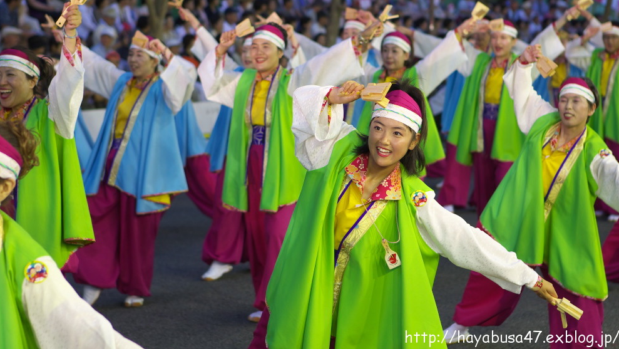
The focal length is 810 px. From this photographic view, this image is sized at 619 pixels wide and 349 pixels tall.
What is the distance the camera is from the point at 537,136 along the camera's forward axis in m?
4.01

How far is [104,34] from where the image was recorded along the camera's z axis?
9957 millimetres

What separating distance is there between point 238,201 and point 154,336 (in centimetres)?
95

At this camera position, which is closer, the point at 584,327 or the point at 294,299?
the point at 294,299

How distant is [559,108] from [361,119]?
2225 millimetres

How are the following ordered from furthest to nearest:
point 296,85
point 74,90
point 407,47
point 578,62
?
point 578,62
point 407,47
point 296,85
point 74,90

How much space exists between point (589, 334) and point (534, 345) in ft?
1.60

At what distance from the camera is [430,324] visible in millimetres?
2674

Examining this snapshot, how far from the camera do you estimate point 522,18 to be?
18.7 m

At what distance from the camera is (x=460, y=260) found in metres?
2.70

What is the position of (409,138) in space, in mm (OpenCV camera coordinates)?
(348, -124, 2821)

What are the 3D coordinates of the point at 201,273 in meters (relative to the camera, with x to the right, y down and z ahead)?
(-0.76, 0.69, 5.70)

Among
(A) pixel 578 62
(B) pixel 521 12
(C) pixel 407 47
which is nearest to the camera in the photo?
(C) pixel 407 47

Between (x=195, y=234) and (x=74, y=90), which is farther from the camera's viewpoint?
(x=195, y=234)

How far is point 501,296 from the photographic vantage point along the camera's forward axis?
4010 mm

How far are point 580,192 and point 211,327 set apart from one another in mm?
2058

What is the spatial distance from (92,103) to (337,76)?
571 centimetres

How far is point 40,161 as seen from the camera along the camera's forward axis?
366 centimetres

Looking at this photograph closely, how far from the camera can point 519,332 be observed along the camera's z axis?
4440mm

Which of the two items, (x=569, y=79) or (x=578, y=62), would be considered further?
(x=578, y=62)

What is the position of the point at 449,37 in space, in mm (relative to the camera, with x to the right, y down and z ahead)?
(996, -969, 5769)

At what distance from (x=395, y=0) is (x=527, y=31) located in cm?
323

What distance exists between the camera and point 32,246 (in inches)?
83.2
